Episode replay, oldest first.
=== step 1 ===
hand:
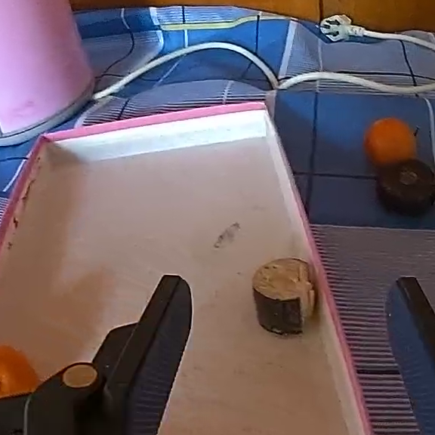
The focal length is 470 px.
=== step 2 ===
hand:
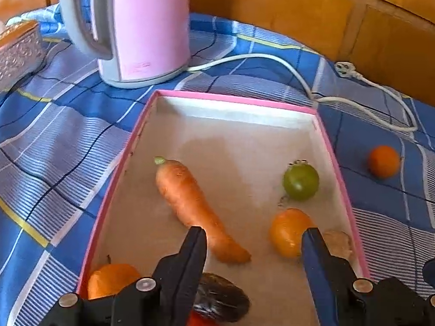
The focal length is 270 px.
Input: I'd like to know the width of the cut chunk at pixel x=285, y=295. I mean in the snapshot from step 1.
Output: 3.0 centimeters.
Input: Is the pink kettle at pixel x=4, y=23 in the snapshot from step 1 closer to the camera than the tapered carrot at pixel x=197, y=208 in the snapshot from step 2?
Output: No.
